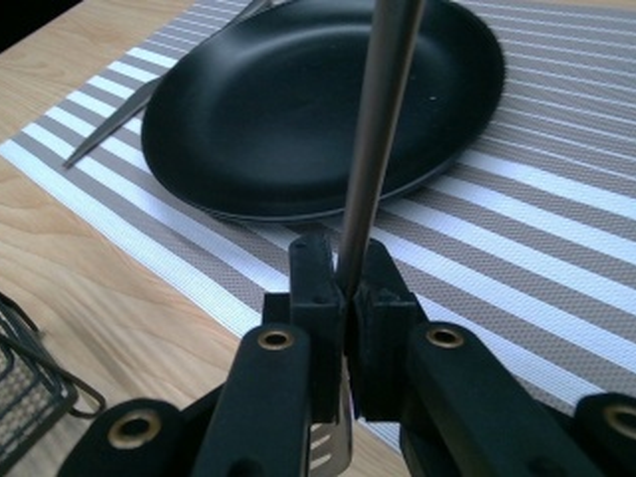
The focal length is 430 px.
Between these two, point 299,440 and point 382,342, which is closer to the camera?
point 299,440

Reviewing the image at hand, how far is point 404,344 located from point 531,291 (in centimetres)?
12.9

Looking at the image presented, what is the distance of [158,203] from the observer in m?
0.256

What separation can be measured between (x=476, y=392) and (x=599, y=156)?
0.203 meters

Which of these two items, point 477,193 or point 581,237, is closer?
point 581,237

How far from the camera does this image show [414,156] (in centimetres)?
21.9

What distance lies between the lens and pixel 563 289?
0.593 ft

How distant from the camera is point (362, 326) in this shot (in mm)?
80

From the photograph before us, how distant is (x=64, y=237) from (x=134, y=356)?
0.104m

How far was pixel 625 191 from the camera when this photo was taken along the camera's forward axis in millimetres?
201

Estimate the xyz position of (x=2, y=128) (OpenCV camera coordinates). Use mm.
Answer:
(-263, -92, 346)

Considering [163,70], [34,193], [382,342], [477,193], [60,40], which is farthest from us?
[60,40]

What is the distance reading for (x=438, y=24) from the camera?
0.876 feet

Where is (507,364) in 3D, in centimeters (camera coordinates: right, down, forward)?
(7.2, 4.8, 16.7)

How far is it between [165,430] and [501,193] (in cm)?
19.8

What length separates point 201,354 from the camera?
0.193 meters

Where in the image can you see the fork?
(372,138)

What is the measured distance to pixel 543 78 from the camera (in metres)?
0.254
